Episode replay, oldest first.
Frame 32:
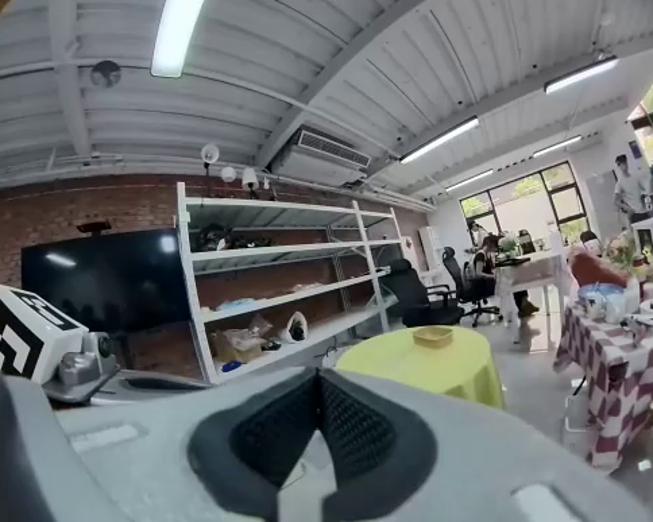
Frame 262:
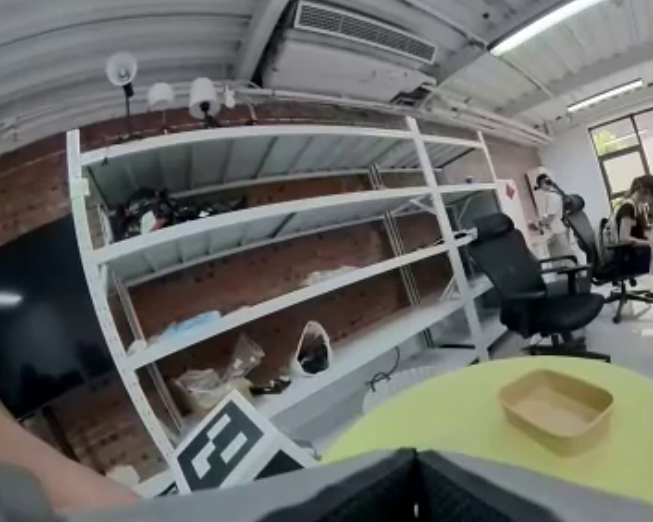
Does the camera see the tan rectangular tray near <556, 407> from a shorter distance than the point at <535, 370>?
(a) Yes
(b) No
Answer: a
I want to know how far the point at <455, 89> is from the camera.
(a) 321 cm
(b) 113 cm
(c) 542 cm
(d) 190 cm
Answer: a
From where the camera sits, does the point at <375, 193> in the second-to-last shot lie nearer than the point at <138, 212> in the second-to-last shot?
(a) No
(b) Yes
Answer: a
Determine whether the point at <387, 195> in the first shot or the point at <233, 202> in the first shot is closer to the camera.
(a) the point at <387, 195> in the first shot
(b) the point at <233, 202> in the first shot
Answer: b
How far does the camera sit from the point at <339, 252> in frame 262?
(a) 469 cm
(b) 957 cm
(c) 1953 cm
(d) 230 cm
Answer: d
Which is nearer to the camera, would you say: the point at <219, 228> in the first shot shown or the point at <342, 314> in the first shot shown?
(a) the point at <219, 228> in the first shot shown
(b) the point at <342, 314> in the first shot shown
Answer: a
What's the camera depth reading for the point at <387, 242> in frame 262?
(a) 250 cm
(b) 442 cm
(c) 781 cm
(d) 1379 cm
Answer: a
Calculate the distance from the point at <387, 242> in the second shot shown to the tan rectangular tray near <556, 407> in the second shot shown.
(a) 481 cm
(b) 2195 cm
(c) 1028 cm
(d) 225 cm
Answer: d
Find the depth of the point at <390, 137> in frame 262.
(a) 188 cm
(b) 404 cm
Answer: a
